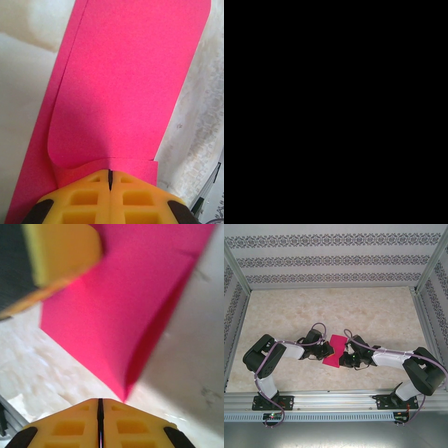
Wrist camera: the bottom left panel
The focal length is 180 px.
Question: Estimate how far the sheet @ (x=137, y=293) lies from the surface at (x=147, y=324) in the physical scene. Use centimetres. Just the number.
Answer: 1.6

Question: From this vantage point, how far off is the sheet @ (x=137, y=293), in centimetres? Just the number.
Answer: 9.3

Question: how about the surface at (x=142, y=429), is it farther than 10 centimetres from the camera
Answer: No

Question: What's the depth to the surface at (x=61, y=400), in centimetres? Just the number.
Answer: 16.8

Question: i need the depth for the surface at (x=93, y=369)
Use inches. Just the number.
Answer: 5.1

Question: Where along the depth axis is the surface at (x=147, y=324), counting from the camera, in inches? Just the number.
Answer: 3.7

